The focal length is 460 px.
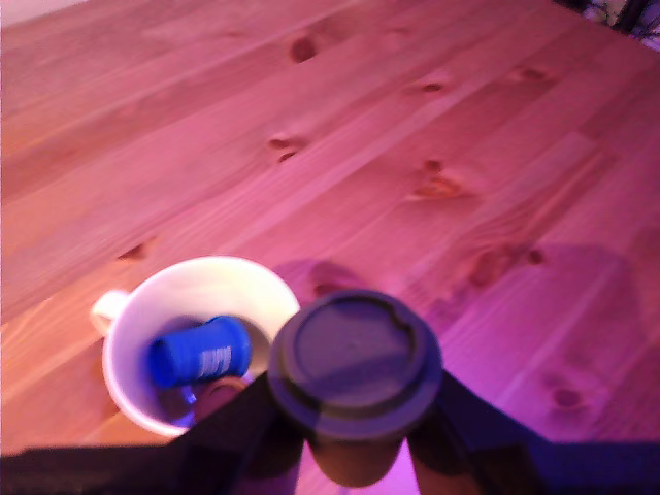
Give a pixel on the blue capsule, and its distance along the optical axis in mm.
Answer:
(200, 351), 223 mm

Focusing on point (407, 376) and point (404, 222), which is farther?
point (404, 222)

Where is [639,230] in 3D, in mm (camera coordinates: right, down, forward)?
(232, -16, 354)

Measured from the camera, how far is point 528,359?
11.33 inches

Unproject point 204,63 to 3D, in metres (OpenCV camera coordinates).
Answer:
(-0.123, -0.181, 0.447)

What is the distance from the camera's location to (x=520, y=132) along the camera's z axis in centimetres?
41.4

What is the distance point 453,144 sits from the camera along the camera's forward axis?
0.400 meters

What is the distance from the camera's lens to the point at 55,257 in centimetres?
31.2

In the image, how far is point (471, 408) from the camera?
87mm

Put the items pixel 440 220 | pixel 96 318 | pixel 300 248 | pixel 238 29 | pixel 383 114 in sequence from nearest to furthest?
pixel 96 318
pixel 300 248
pixel 440 220
pixel 383 114
pixel 238 29

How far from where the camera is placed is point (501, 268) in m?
0.327

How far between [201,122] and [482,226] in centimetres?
24.7

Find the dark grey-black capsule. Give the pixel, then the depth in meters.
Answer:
(353, 360), 0.086 meters

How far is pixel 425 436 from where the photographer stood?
0.314ft

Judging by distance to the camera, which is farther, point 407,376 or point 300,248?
point 300,248

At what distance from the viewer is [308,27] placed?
496 mm

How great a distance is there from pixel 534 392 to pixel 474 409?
0.709 ft

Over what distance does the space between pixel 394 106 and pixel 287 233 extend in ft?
0.574

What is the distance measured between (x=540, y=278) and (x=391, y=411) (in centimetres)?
27.8
